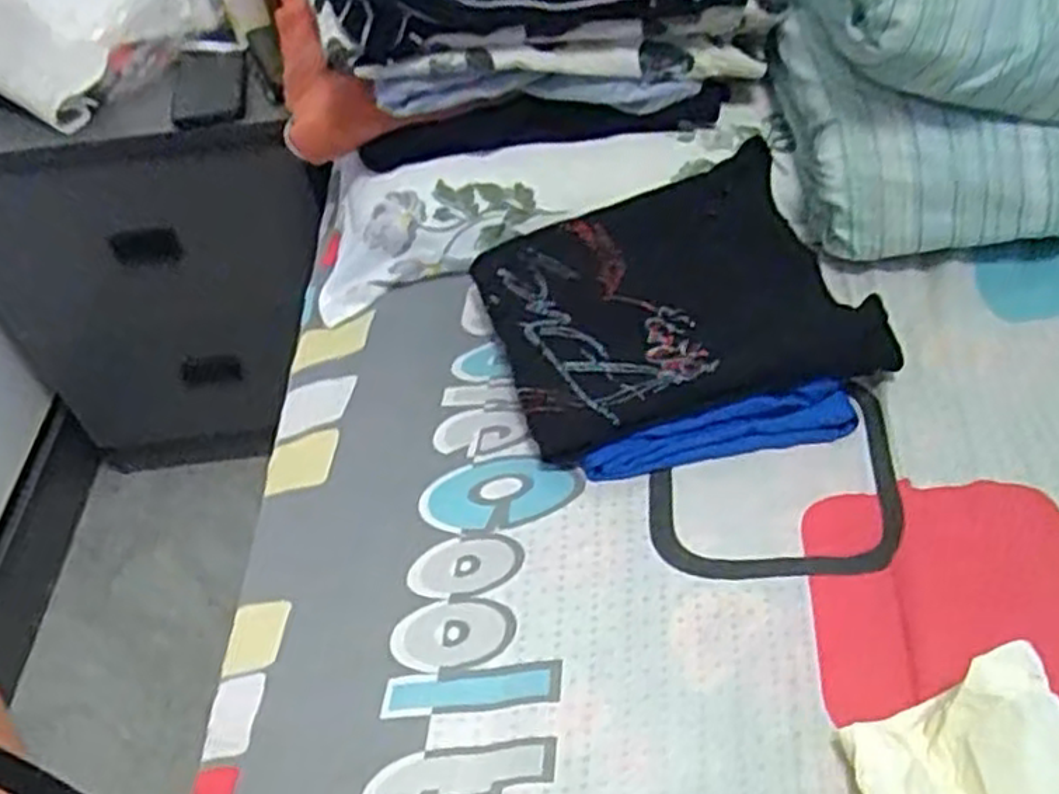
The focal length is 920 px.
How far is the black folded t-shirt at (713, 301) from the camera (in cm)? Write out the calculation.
Opposite edges: (527, 431), (879, 298)
Physical span ~ 30.4 cm
Span in pixels = sqrt((879 - 527)**2 + (431 - 298)**2) = 376 px
Distance from the camera = focal length * physical span / span in pixels = 920 * 30.4 / 376 = 74.4 cm
